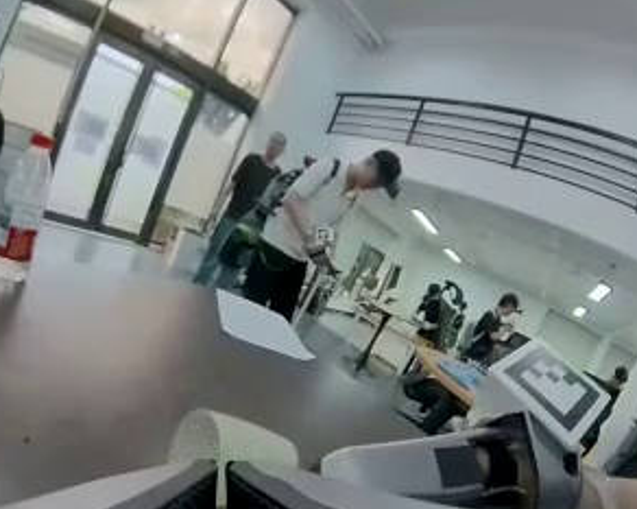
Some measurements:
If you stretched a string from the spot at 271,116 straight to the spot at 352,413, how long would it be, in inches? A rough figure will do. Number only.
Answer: 184
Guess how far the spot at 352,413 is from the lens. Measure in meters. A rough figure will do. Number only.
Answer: 0.53
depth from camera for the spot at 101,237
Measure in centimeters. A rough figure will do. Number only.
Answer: 348
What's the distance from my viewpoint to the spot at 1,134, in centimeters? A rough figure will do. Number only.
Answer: 198
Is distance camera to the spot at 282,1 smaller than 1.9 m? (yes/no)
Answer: No
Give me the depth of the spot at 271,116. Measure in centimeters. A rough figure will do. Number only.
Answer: 458
